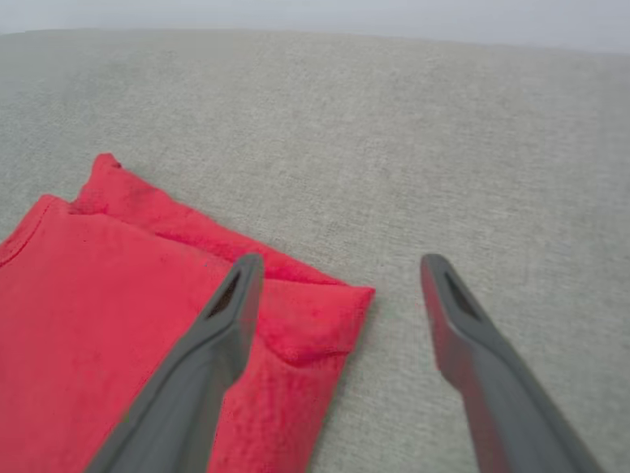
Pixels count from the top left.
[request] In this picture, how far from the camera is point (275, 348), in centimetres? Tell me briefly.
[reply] Point (275, 348) lies at roughly 16.5 cm from the camera.
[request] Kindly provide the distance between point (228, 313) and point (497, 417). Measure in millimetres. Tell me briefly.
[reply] The straight-line distance between point (228, 313) and point (497, 417) is 55 mm.
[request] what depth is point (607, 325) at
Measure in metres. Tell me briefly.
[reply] Point (607, 325) is at a depth of 0.172 m.
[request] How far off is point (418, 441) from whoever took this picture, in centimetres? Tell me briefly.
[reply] Looking through the camera, point (418, 441) is about 16.2 cm away.
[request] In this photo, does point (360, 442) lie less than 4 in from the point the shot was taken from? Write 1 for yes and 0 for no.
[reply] 0
